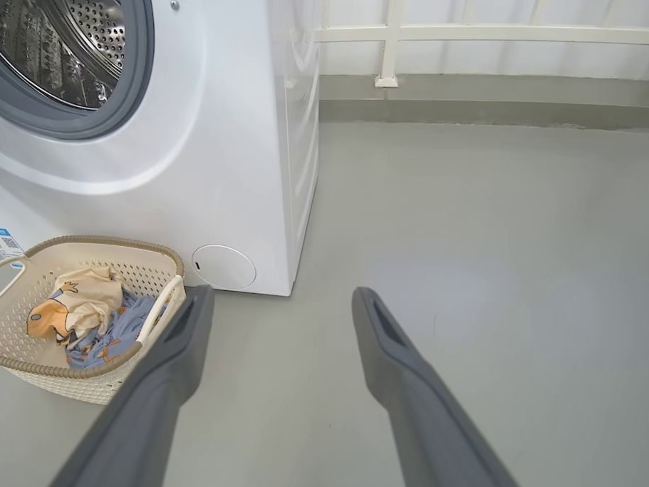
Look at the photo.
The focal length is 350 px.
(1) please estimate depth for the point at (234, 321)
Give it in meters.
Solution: 0.566 meters
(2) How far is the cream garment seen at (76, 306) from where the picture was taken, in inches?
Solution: 18.5 inches
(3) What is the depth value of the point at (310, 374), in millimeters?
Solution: 503 millimeters
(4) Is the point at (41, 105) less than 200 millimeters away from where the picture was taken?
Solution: No
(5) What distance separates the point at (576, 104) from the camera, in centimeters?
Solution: 104.7 centimeters
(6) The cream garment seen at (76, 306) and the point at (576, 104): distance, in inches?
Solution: 50.4 inches
